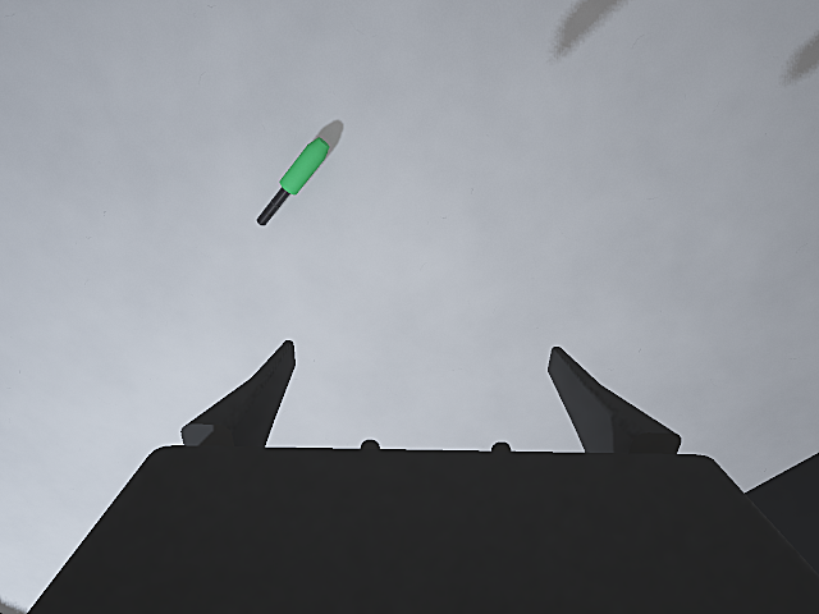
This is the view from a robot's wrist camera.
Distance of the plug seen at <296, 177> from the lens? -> 0.239 m
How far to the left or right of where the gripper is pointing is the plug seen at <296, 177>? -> left: 0.071 m
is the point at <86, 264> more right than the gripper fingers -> no
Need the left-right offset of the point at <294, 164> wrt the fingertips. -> left: 0.071 m
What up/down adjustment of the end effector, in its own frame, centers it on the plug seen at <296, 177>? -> up: 0.062 m
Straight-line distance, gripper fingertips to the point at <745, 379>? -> 0.270 m
